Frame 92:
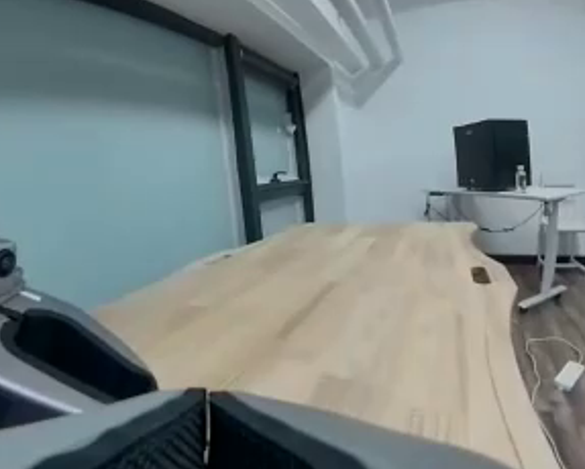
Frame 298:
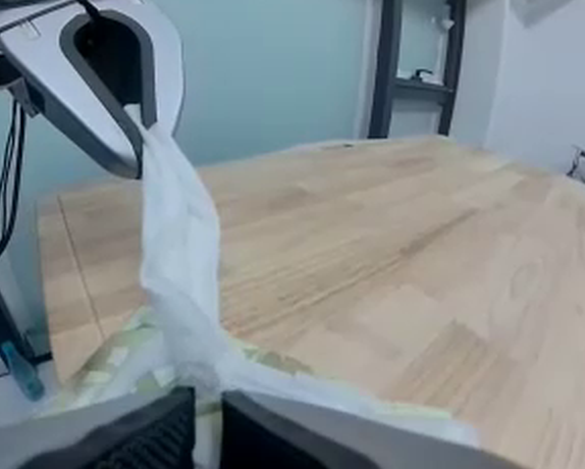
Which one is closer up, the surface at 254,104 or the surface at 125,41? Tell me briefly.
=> I'd say the surface at 125,41.
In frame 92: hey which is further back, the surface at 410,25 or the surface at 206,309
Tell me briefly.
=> The surface at 410,25 is further.
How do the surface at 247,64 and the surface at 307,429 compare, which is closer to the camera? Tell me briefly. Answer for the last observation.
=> The surface at 307,429 is nearer.
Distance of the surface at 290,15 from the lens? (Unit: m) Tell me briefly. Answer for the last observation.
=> I'd estimate 1.04 meters.
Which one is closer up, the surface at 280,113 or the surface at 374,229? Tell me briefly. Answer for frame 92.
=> The surface at 374,229 is closer.
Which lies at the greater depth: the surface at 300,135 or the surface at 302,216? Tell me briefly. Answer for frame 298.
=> Farther: the surface at 300,135
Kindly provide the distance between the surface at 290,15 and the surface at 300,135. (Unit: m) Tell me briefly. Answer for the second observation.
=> ~0.48 meters
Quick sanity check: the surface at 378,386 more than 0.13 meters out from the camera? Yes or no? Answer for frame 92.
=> yes
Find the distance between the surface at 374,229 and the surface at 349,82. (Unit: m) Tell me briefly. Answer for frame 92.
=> About 2.41 meters apart.
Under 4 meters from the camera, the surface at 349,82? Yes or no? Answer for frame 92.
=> yes
